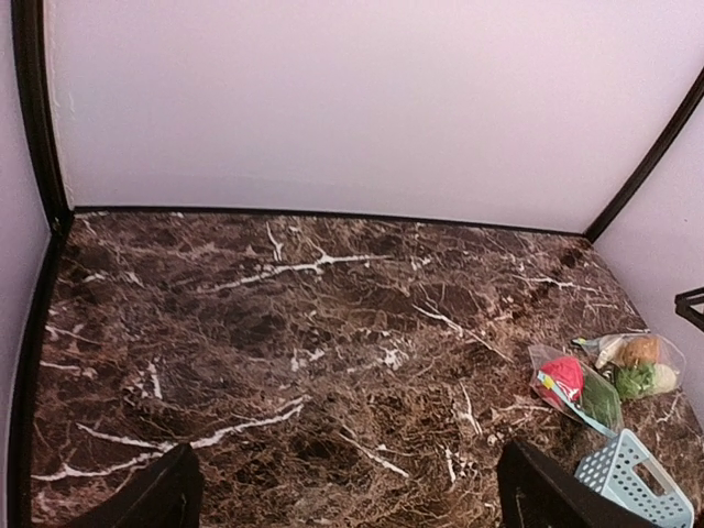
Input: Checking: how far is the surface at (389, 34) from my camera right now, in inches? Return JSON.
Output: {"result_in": 16.1}
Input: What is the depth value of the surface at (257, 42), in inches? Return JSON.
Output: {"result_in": 14.9}
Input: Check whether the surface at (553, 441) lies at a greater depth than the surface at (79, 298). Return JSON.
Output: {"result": true}
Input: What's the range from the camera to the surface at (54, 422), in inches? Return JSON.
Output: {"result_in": 10.3}
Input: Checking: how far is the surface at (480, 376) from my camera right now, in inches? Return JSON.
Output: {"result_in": 17.9}
